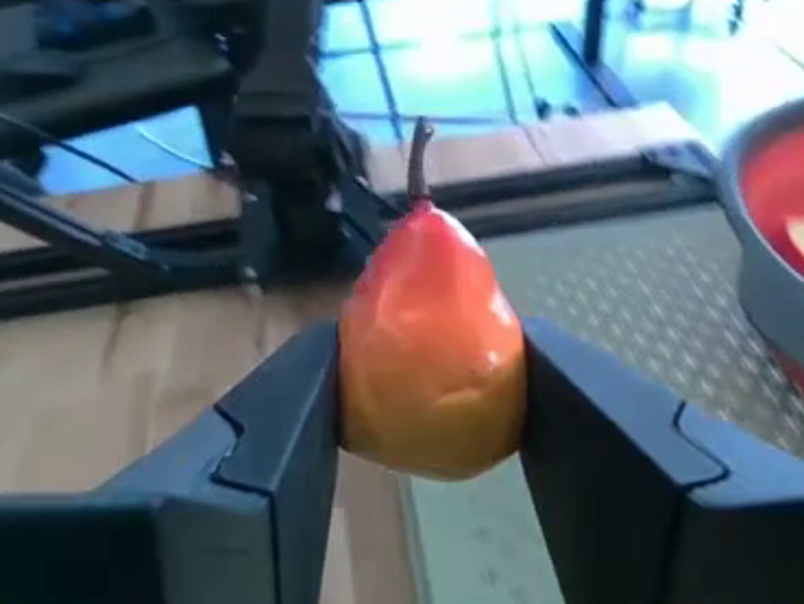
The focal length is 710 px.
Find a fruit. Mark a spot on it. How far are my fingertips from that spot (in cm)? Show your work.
Where the fingertips would meet: at (435, 339), depth ≈ 10.9 cm
Fruit: at (432, 354), depth ≈ 8.9 cm
Forward = object depth − fingertip depth = 8.9 − 10.9 = -2.0 cm
Right of the fingertips ≈ -0.2 cm
Down from the fingertips ≈ -0.2 cm
Straight-line distance = √(forward² + right² + down²) = √((-2.0)² + (-0.2)² + (-0.2)²) = 2.0 cm
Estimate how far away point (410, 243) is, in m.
0.101
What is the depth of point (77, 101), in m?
0.792
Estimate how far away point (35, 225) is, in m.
0.552
